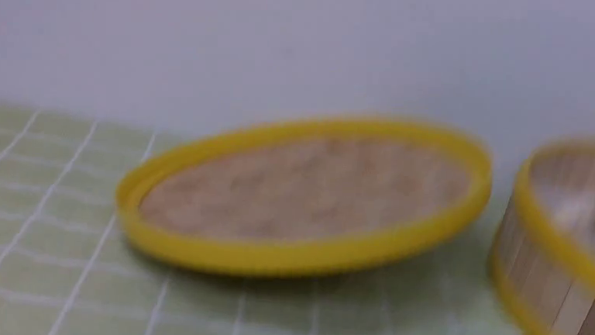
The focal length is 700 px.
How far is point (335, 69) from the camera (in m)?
0.60
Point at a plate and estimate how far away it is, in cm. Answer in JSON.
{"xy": [323, 256], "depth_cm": 38.4}
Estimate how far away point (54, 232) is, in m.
0.46
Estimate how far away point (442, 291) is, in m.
0.51
